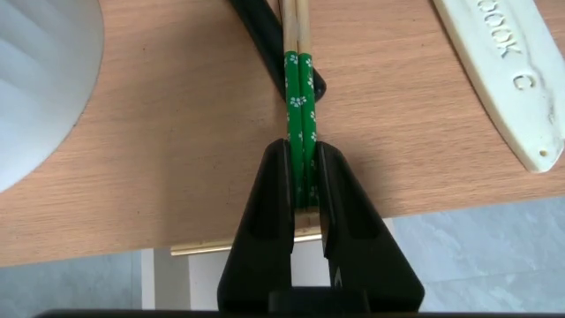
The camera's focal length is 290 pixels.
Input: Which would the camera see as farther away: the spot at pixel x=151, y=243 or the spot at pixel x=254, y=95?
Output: the spot at pixel x=254, y=95
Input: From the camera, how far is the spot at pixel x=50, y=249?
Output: about 14.7cm
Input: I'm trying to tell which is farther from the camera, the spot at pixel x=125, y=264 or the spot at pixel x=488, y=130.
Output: the spot at pixel x=125, y=264
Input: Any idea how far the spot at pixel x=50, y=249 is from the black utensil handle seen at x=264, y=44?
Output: about 15.7cm
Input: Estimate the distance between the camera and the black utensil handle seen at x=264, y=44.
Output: about 16.6cm
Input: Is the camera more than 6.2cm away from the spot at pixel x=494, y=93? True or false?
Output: true
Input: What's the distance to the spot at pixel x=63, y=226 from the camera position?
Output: about 14.9cm
